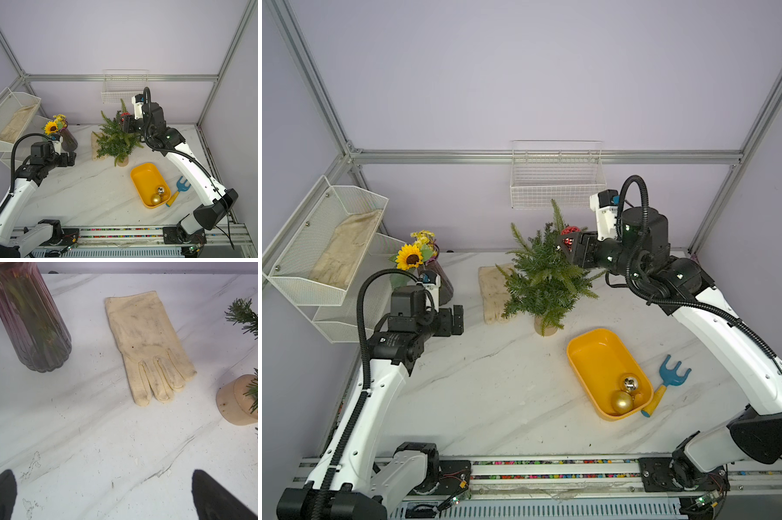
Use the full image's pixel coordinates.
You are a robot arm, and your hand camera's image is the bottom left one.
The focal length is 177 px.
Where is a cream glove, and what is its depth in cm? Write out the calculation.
Position in the image: (150, 345)
Edge pixels: (135, 295), (170, 400)
Span in the image = sqrt((170 - 135)^2 + (400 - 295)^2) = 111 px
Physical span ≈ 24.6 cm
Distance from the camera = focal length * physical span / span in the image = 177 * 24.6 / 111 = 39.2 cm
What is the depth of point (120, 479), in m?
0.284
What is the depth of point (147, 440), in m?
0.309
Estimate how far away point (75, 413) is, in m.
0.319
